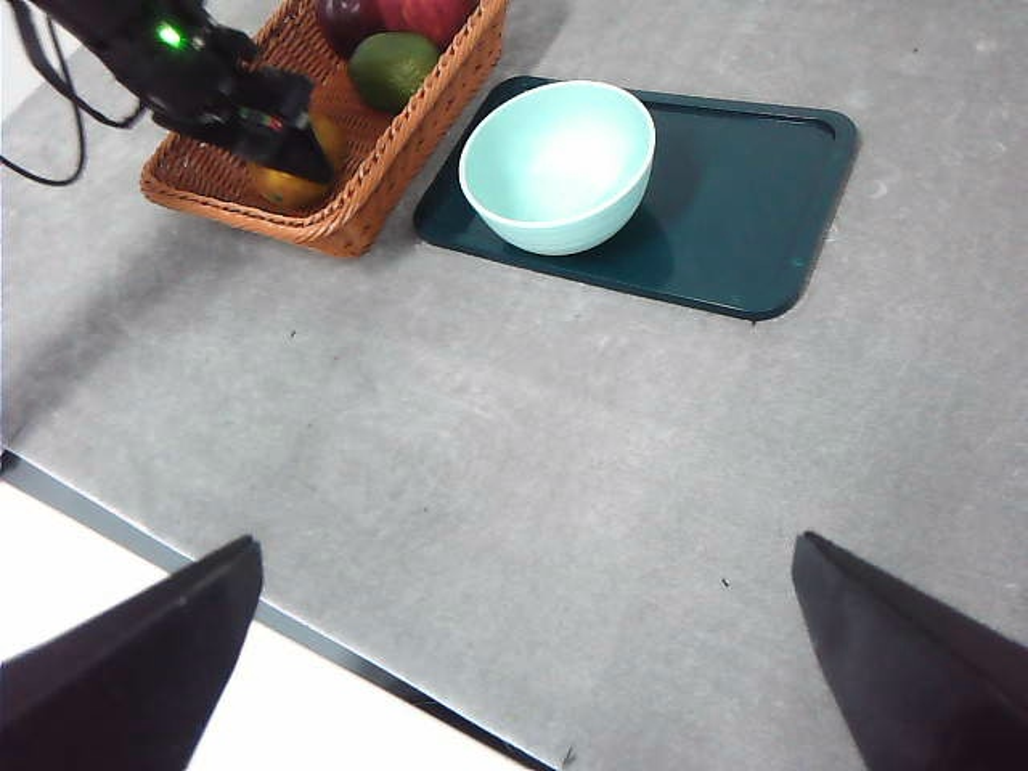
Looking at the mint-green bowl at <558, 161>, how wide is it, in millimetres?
119 millimetres.
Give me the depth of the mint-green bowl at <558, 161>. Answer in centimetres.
49.2 centimetres.
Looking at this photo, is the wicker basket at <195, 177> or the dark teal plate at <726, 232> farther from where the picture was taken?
The wicker basket.
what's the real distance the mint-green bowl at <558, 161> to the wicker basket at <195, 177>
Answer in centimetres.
27.6 centimetres.
